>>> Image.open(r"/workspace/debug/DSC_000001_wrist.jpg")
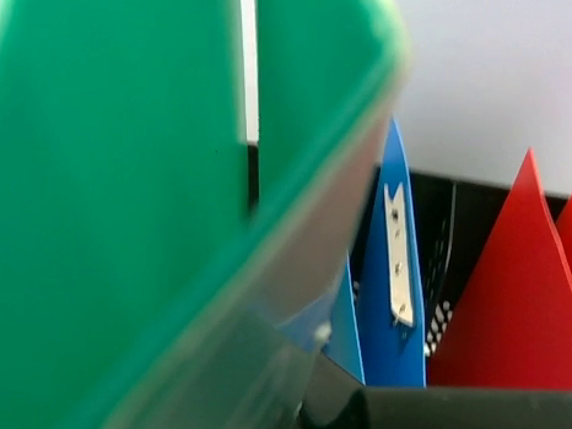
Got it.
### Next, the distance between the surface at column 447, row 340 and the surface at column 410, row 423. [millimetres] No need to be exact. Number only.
408

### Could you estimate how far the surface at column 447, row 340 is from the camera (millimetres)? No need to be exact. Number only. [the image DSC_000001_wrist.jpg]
409

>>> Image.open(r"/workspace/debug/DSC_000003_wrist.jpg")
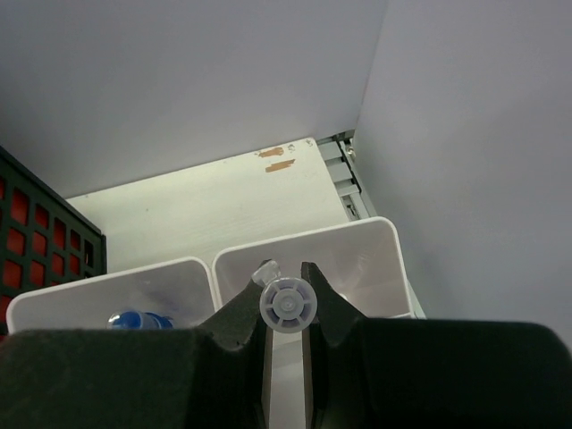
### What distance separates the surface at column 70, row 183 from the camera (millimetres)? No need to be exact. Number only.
327

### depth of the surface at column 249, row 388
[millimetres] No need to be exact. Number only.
63

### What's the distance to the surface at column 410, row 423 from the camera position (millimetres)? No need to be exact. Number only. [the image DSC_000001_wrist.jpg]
33

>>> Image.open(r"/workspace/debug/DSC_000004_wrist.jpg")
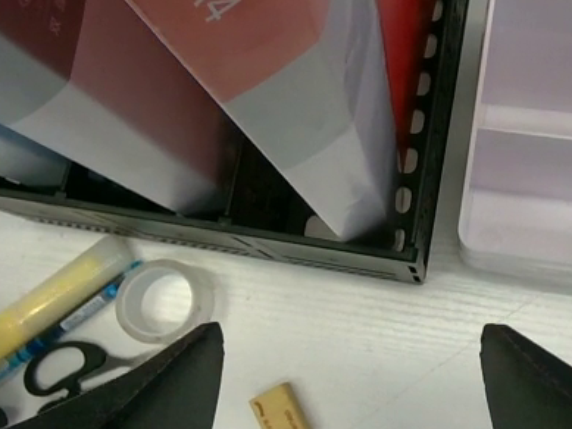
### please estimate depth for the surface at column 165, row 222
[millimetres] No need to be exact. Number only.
264

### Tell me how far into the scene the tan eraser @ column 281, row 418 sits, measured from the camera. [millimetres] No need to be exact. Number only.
307

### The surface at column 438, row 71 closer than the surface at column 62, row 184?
Yes

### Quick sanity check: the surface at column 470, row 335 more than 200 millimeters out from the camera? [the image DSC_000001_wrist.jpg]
Yes

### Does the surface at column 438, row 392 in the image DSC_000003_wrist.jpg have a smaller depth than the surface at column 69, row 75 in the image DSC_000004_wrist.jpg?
Yes

